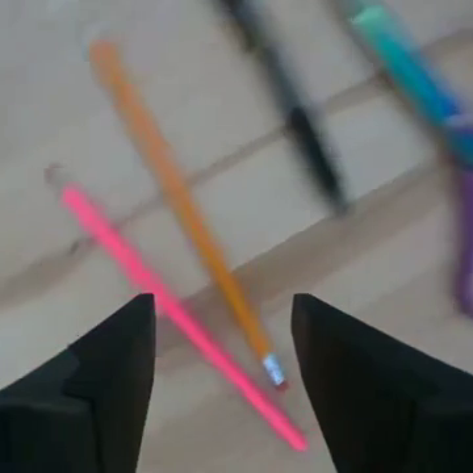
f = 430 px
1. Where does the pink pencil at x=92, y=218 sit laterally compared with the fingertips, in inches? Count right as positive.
-2.1
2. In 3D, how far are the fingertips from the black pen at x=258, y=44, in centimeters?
13.5
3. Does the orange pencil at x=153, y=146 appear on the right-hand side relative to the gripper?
no
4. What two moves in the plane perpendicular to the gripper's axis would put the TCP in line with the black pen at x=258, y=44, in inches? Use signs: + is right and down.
[0.8, -2.9]
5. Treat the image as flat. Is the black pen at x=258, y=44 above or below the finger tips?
above
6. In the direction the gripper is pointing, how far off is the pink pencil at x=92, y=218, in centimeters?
8.5
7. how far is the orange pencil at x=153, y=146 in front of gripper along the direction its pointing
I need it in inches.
3.8
